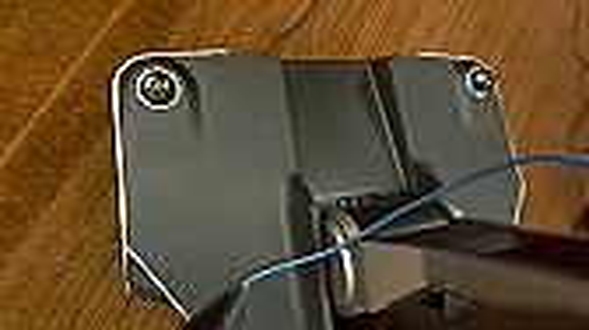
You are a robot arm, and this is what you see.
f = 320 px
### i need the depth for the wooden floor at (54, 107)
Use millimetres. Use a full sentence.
The camera depth at the wooden floor at (54, 107) is 620mm.

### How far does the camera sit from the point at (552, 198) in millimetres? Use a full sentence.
The point at (552, 198) is at a depth of 1057mm.

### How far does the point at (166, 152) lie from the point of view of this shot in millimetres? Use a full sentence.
The z-distance from the camera to the point at (166, 152) is 399mm.

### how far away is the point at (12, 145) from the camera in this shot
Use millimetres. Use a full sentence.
The point at (12, 145) appears at a camera distance of 595mm.

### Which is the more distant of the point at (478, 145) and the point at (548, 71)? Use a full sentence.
As for the point at (478, 145) and the point at (548, 71), the farther away is the point at (548, 71).

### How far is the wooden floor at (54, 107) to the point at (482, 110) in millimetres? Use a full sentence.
The segment joining the wooden floor at (54, 107) and the point at (482, 110) has a length of 808mm.

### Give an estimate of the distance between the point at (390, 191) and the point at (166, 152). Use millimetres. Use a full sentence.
The segment joining the point at (390, 191) and the point at (166, 152) has a length of 342mm.

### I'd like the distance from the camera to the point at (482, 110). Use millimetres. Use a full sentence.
From the viewpoint of this photo, the point at (482, 110) is 572mm away.

